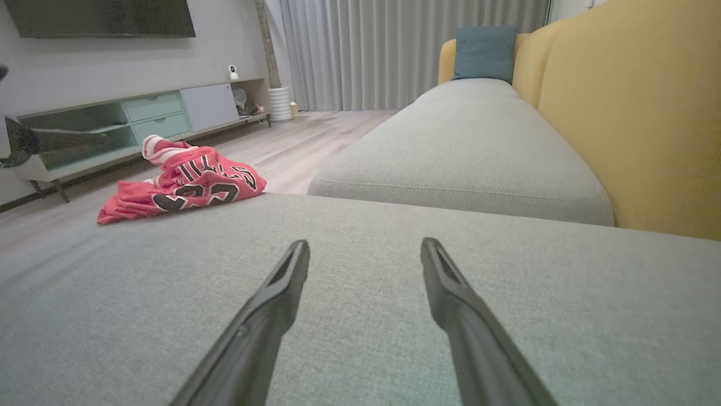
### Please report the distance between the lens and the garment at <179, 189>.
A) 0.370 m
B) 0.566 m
A)

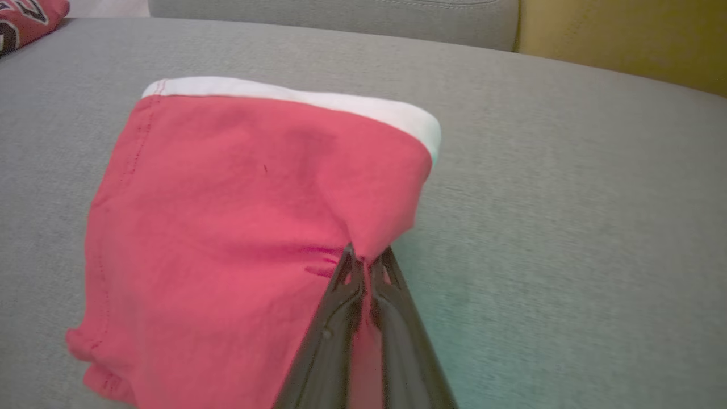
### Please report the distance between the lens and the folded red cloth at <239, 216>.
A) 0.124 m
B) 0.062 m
A)

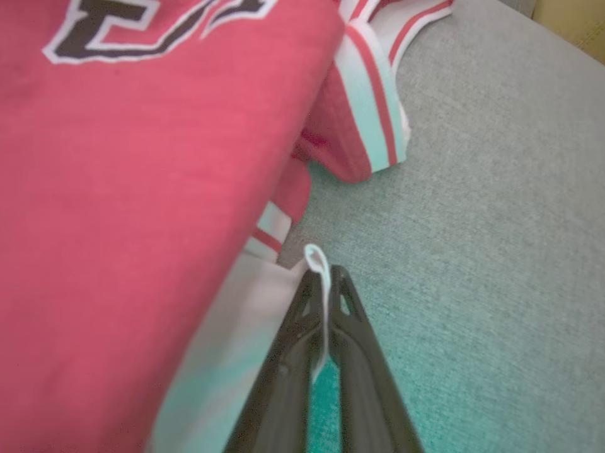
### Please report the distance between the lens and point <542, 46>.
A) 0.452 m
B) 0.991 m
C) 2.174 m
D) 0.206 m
D)

